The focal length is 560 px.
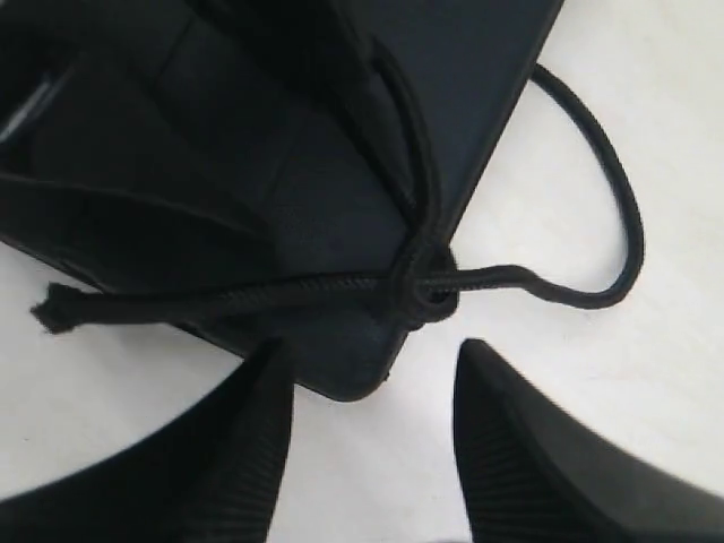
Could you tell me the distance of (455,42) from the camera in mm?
205

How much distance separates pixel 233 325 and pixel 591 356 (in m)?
0.161

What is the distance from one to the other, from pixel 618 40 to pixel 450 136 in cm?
13.6

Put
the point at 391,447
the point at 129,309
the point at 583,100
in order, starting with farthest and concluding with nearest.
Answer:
1. the point at 583,100
2. the point at 391,447
3. the point at 129,309

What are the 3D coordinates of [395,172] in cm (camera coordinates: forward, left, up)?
(19.9, -1.2, 2.7)

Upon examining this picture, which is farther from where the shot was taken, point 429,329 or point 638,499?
point 429,329

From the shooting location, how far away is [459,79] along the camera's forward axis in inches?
8.06

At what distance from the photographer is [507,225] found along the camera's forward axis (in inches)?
10.15

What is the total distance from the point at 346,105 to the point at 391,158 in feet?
0.082

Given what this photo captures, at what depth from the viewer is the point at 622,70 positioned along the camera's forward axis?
0.277 m

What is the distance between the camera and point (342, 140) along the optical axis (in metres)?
0.199

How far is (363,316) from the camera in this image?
0.193m

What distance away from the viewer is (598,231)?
0.262 meters

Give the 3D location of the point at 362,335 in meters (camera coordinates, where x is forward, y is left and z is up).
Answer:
(0.192, -0.001, -0.030)

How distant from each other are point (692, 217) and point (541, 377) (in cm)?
10.8

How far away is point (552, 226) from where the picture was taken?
26.0cm

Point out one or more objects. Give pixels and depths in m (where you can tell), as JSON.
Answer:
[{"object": "black cord", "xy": [226, 296]}, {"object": "knot", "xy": [421, 293], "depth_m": 0.192}]

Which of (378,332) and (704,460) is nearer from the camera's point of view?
(378,332)
